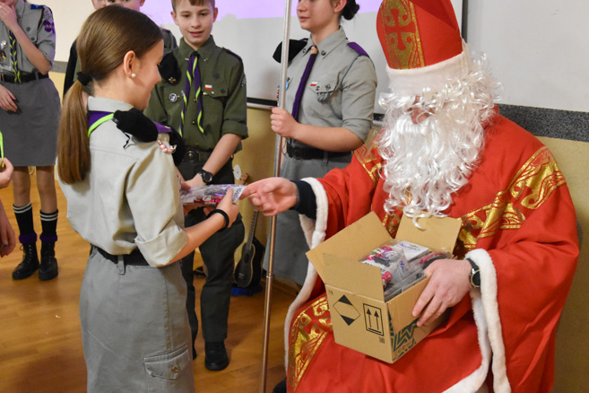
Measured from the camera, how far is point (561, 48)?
2.25m

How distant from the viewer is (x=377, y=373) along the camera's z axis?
1560 millimetres

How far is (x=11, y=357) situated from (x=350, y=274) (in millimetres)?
2006

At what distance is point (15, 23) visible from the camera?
357 centimetres

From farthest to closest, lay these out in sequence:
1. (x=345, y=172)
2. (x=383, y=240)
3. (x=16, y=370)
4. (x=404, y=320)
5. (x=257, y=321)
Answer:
(x=257, y=321) → (x=16, y=370) → (x=345, y=172) → (x=383, y=240) → (x=404, y=320)

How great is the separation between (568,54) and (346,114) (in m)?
0.79

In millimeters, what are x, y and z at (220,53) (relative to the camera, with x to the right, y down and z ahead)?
(-316, -614, 2702)

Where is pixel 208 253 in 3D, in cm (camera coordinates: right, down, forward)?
(-37, 25, 271)

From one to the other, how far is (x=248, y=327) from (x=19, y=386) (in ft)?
3.64

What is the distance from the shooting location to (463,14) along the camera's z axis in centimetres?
252

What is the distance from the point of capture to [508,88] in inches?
95.6

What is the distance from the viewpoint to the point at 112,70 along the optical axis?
1.47m

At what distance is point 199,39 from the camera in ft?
8.67

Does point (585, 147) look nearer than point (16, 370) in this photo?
Yes

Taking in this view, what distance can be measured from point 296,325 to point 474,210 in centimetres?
63

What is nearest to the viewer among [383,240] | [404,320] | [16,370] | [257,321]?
[404,320]

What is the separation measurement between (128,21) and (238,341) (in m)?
1.90

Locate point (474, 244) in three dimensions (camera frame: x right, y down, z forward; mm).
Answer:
(502, 134, 1791)

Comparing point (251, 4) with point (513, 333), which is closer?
point (513, 333)

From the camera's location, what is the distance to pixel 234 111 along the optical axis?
270cm

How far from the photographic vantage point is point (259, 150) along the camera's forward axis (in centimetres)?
373

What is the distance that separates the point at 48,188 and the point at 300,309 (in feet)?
7.66

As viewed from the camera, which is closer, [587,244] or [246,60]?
[587,244]
